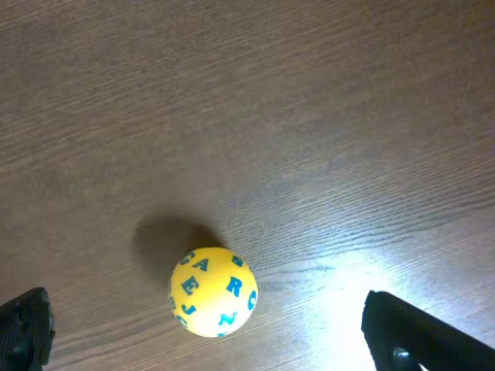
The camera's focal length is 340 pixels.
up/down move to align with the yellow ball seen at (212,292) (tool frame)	down: 0.089m
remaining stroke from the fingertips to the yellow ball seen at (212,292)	0.104m
